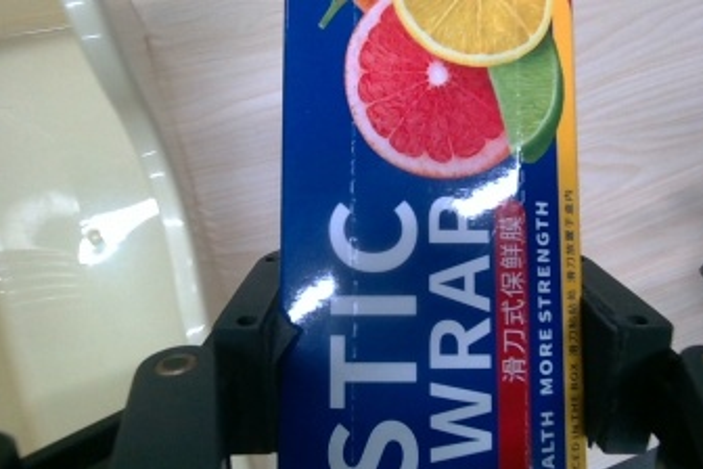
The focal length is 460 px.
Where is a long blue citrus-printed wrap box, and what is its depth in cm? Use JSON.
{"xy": [432, 409], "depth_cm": 7.7}
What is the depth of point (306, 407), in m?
0.077
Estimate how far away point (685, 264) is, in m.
0.407
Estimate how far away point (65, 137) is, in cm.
30.3
